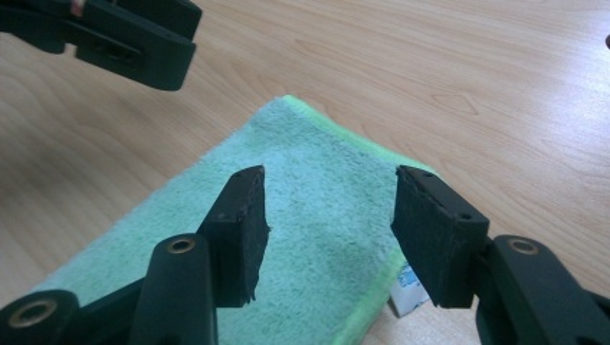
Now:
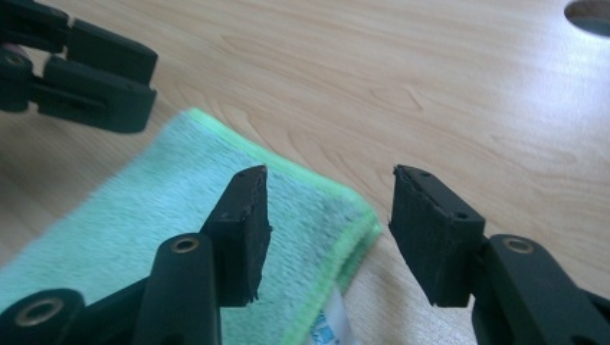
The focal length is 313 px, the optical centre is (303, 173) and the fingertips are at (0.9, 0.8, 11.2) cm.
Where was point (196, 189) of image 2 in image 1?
[291, 160]
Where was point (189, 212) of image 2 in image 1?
[286, 177]
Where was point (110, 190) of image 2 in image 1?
[215, 155]
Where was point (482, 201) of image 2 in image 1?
[534, 191]
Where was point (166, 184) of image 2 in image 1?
[264, 155]
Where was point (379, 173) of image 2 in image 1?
[442, 161]
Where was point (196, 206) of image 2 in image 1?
[293, 173]
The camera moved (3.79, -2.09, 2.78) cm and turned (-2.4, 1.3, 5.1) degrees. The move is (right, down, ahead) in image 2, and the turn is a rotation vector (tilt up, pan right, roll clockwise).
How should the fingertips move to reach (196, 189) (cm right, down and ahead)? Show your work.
Match in image 1: (291, 160)
Lens distortion: small
Without the rotation = (291, 160) rotated by (2.4, -1.3, -5.1) degrees = (282, 148)
Parallax in x = 282 - 196 = 86 px
Pixels from centre = 282 - 303 = -21 px
Depth = (focal length * move right - pixels from centre * move ahead) / parallax = (313 * 3.79 - (-21) * 2.78) / 86 = (1186.27 - (-58.38)) / 86 = 1244.65 / 86 = 14.5 cm
Right of the camera = (x - centre x) * depth / focal length = (196 - 303) * 14.5 / 313 = -5.0 cm
Down from the camera = (y - centre y) * depth / focal length = (189 - 173) * 14.5 / 313 = 0.7 cm
Offset = (right, down, depth) - fingertips = (-5.0, 0.7, 14.5) - (0.9, 0.8, 11.2) = (-5.9, -0.1, 3.3) cm
Would closing now pinch that exact spot? no
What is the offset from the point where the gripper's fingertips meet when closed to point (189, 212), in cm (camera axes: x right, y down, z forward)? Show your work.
Match in image 1: (286, 177)
Lens distortion: small
Without the rotation = (286, 177) rotated by (2.4, -1.3, -5.1) degrees = (279, 166)
Parallax in x = 279 - 189 = 90 px
Pixels from centre = 279 - 303 = -24 px
Depth = (focal length * move right - pixels from centre * move ahead) / parallax = (313 * 3.79 - (-24) * 2.78) / 90 = (1186.27 - (-66.72)) / 90 = 1252.99 / 90 = 13.9 cm
Right of the camera = (x - centre x) * depth / focal length = (189 - 303) * 13.9 / 313 = -5.1 cm
Down from the camera = (y - centre y) * depth / focal length = (212 - 173) * 13.9 / 313 = 1.7 cm
Offset = (right, down, depth) - fingertips = (-5.1, 1.7, 13.9) - (0.9, 0.8, 11.2) = (-6.0, 0.9, 2.7) cm
Would closing now pinch that exact spot? no
